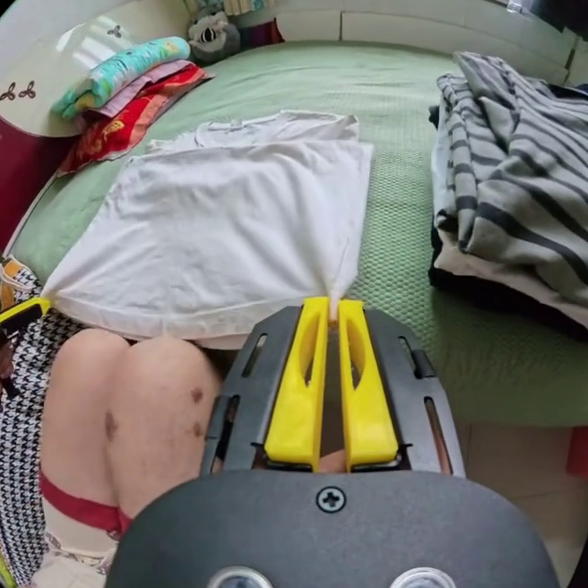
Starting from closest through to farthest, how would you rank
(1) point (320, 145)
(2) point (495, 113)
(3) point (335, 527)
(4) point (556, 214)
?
(3) point (335, 527) < (4) point (556, 214) < (2) point (495, 113) < (1) point (320, 145)

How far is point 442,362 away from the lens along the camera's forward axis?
0.750ft

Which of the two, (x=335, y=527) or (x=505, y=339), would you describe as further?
(x=505, y=339)

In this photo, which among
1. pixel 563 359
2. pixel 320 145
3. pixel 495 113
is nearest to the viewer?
pixel 495 113

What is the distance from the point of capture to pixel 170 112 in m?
0.730

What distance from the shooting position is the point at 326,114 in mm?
465

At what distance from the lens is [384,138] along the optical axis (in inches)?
15.92

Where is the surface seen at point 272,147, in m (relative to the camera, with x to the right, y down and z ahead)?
(-0.045, -0.247, 0.391)

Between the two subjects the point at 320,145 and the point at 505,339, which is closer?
the point at 505,339

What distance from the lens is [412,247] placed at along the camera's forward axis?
28.7cm

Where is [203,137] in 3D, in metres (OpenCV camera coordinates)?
(-0.220, -0.357, 0.510)

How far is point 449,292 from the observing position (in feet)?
0.807

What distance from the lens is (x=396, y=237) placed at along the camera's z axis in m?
0.301

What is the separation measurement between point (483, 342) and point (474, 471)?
61.7 cm

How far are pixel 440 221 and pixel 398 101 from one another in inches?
21.58

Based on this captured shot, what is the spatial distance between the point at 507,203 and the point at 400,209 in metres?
0.216

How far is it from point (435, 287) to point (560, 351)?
189 millimetres

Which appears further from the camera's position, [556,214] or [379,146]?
[379,146]

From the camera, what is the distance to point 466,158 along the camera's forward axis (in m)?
0.147

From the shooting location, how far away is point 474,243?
0.388 feet

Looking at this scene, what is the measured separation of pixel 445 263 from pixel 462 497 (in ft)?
0.545

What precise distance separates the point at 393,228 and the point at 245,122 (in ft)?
1.473

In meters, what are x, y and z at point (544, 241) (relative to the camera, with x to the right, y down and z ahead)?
(0.168, -0.040, 0.114)
